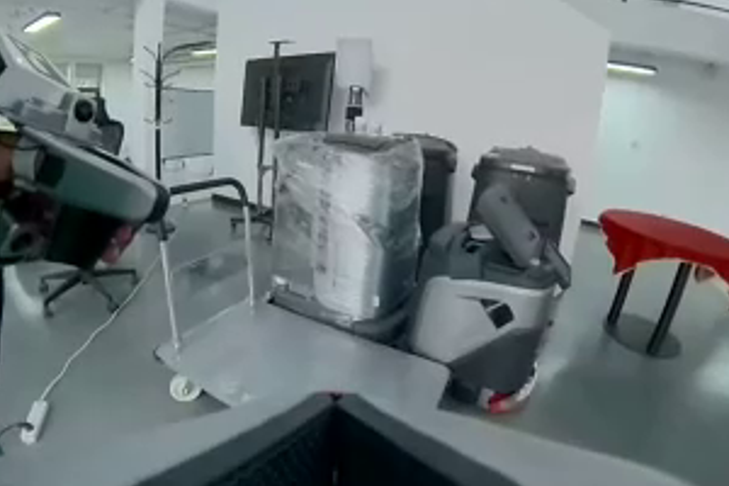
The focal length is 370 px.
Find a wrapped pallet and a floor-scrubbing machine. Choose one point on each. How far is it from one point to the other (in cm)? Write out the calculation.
Wrapped pallet: pixel (351, 224), depth ≈ 161.2 cm
Floor-scrubbing machine: pixel (494, 280), depth ≈ 129.8 cm
Gap across the image ≈ 56.1 cm
Depth gap = 161.2 - 129.8 = 31.4 cm
Distance = sqrt(gap across the image^2 + depth gap^2) = sqrt(56.1^2 + 31.4^2) = 64.3 cm
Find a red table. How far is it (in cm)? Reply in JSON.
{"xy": [676, 251], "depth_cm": 147.4}
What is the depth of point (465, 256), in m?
1.347
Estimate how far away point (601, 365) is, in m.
1.712
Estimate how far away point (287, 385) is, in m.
1.289
